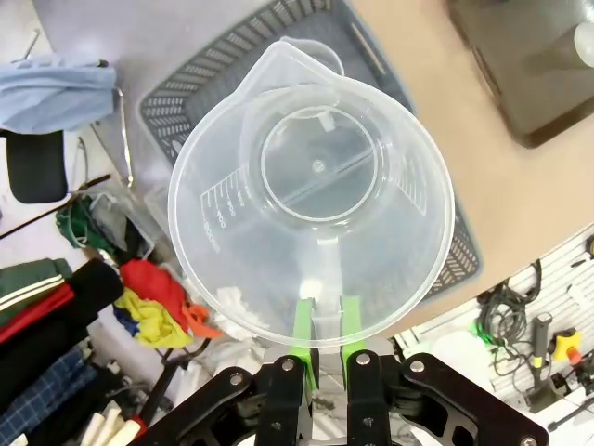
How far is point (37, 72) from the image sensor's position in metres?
0.858

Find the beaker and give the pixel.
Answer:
(311,201)

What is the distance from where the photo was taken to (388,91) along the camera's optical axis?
0.425 metres

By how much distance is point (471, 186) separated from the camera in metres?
0.505

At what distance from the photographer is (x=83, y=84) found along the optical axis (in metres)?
1.073

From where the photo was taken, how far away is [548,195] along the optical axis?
1.601 ft

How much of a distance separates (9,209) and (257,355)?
2093 mm

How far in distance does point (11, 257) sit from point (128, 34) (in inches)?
72.77

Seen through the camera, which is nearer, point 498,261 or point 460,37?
point 460,37

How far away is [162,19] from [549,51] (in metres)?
1.537

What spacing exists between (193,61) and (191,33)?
3.901ft

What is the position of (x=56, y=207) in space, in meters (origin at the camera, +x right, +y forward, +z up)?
(-1.300, 1.473, 0.111)

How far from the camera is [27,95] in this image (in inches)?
33.07

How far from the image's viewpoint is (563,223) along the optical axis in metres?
0.501

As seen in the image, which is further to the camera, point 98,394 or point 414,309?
point 98,394

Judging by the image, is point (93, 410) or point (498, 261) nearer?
point (498, 261)

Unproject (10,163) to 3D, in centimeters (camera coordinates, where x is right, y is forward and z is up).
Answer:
(-133.1, 112.1, 29.7)

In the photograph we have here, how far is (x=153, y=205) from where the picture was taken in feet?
5.132
